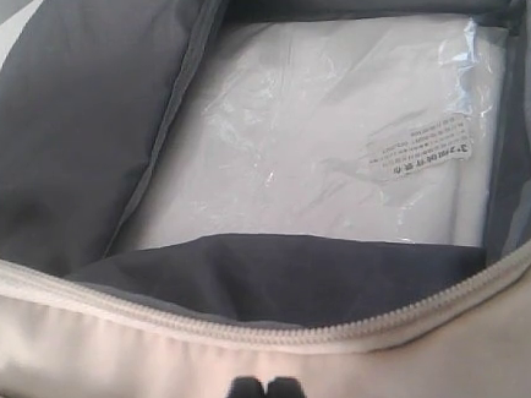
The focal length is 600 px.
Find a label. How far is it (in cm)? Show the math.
Pixel: (442, 141)
Edges: (370, 162), (469, 134)
Apparent span = sqrt((469 - 370)**2 + (162 - 134)**2) = 103 px
Actual span ~ 4.9 cm
Depth = focal length * actual span / apparent span = 600 * 4.9 / 103 = 28.5 cm
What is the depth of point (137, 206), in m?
0.313
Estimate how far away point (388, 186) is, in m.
0.296
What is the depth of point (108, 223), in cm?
28.8
